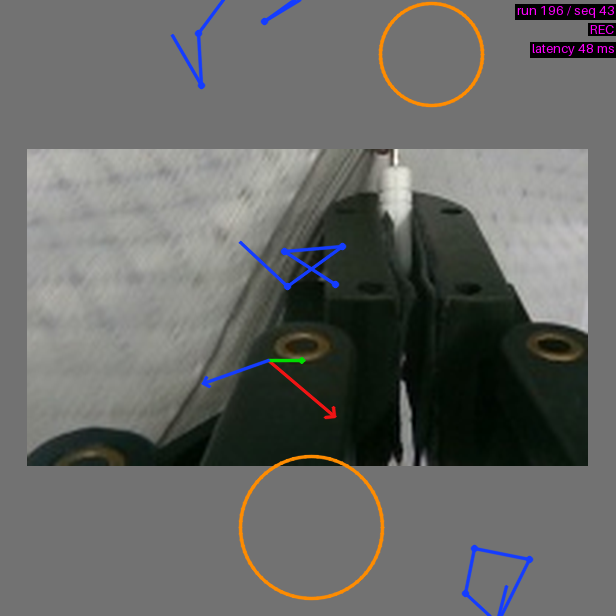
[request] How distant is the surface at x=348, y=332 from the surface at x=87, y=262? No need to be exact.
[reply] 3 inches.
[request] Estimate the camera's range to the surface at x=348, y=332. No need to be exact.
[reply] 3 inches.
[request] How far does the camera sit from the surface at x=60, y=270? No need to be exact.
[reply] 5 inches.
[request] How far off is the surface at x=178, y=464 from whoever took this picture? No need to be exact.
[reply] 3 inches.
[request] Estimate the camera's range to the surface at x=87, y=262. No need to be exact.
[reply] 5 inches.
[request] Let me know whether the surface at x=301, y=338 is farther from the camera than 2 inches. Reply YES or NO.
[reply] YES.
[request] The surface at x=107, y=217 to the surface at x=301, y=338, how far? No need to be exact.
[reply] 3 inches.
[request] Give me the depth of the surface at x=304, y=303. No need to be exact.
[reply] 4 inches.
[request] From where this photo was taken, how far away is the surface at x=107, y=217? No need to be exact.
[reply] 6 inches.
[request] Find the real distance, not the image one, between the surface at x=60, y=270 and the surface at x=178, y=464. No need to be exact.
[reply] 3 inches.
